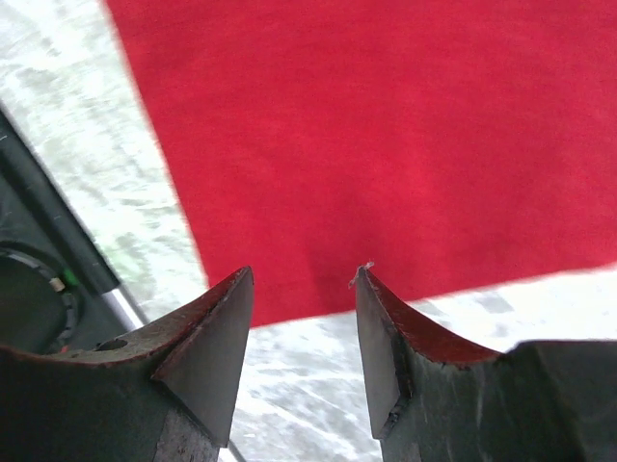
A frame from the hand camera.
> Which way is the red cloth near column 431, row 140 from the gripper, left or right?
right
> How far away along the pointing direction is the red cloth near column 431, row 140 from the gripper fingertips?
7.0 cm
